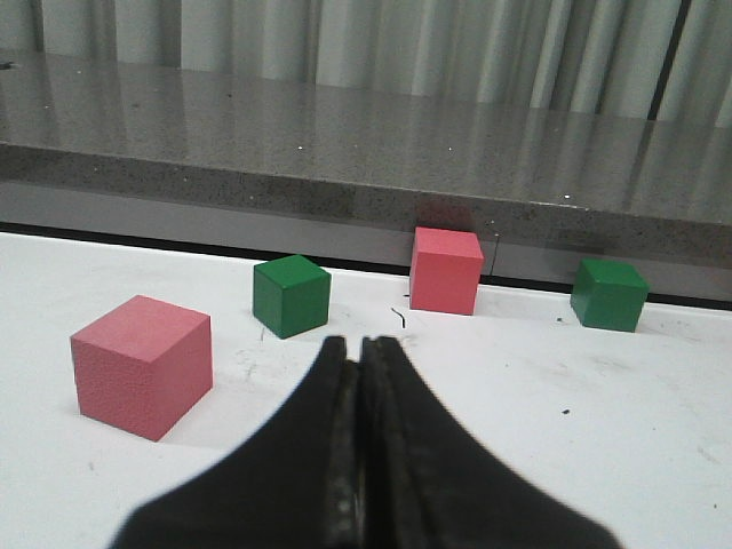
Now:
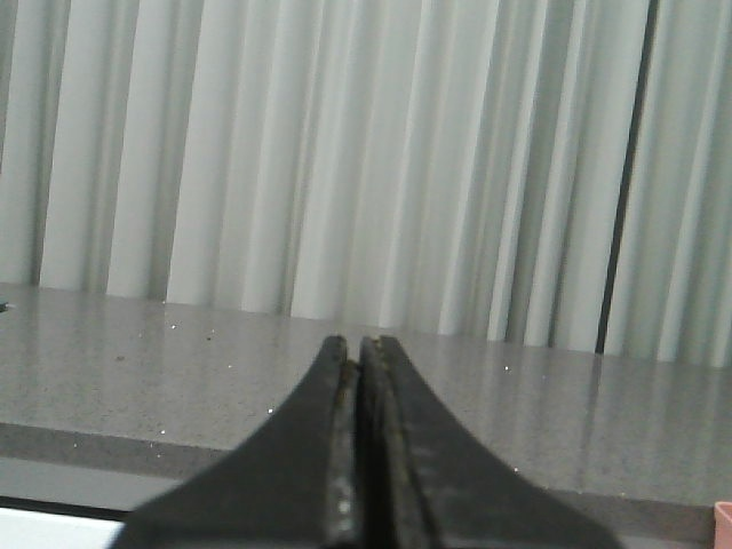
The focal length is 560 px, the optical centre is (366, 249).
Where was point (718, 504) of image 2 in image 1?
out of view
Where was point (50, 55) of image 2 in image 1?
out of view
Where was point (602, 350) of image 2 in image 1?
[653, 118]
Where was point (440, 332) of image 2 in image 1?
[479, 99]
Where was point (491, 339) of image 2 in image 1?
[534, 106]
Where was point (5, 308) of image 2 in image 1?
[10, 66]
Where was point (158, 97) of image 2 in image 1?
out of view
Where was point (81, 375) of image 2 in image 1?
[96, 115]
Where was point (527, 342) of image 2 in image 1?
[574, 108]
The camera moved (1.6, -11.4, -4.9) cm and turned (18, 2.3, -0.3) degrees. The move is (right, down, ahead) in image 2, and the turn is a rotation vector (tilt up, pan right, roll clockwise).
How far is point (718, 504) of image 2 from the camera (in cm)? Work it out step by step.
Match in image 1: out of view, so can't triangulate
Estimated depth ≈ 58.2 cm
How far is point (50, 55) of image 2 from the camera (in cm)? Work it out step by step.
Match in image 1: out of view, so can't triangulate
Estimated depth ≈ 123.6 cm
